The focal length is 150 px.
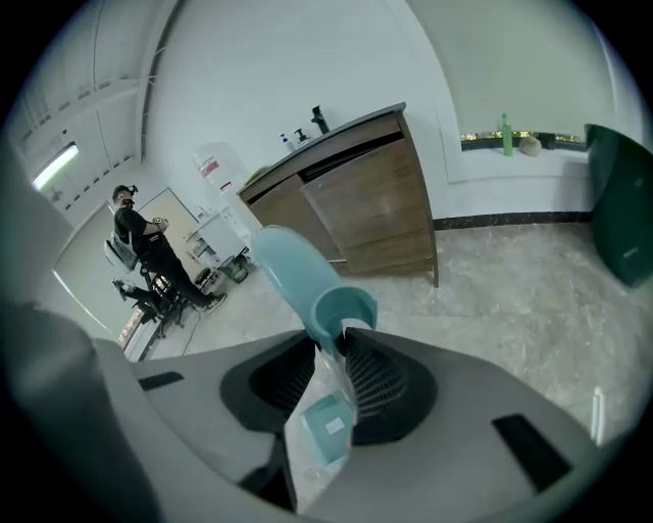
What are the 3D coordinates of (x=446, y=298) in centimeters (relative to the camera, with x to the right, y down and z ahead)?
(55.8, 20.2, 61.4)

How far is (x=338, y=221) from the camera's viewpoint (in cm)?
57.3

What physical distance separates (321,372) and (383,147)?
0.905m

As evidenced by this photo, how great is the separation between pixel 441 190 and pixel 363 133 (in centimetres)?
68.9

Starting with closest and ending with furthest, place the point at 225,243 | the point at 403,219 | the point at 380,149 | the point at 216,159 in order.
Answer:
the point at 380,149 → the point at 403,219 → the point at 216,159 → the point at 225,243

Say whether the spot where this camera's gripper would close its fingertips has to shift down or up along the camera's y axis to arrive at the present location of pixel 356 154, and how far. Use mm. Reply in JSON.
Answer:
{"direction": "up", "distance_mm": 361}

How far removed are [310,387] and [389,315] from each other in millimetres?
510

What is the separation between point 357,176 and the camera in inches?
17.21

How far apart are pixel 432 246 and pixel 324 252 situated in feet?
1.648

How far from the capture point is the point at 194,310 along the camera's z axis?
175.3 centimetres

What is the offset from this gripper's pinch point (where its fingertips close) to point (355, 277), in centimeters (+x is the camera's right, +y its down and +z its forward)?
(17.9, 8.3, 87.7)

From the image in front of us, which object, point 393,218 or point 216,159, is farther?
point 216,159

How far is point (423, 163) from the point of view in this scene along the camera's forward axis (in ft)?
2.260

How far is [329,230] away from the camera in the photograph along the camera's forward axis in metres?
0.617

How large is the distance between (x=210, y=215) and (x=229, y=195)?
71.5 centimetres

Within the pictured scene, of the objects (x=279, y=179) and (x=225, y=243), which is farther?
(x=225, y=243)

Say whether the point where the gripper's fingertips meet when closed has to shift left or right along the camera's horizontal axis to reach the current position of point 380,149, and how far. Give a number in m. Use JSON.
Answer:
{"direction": "right", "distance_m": 0.148}

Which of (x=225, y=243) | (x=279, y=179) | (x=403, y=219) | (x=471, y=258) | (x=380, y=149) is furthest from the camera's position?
(x=225, y=243)

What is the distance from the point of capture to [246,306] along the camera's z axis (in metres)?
1.273

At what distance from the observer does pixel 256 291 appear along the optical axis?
1.389 m

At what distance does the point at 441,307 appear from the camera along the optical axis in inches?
23.56

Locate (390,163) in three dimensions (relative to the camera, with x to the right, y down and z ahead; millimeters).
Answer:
(175, -265, 384)

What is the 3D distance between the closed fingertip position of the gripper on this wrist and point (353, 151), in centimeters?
49.3

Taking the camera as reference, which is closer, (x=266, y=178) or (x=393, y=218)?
(x=393, y=218)

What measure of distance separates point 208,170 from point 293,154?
3.674ft

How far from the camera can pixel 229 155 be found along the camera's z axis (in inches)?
41.98

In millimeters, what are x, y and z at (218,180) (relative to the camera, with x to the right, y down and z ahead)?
(-958, -661, 1084)
